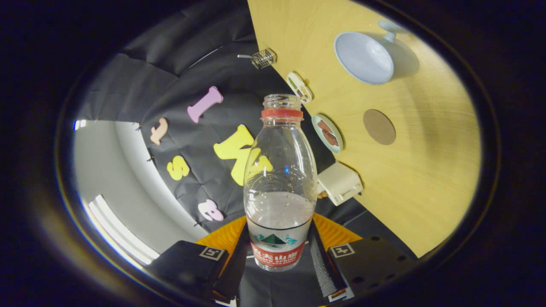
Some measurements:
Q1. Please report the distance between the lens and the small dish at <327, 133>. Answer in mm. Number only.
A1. 518

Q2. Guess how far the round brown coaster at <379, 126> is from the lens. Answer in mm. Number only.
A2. 242

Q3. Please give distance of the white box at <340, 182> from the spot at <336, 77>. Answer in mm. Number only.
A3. 465

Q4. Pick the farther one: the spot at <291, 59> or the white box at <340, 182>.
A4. white box at <340, 182>

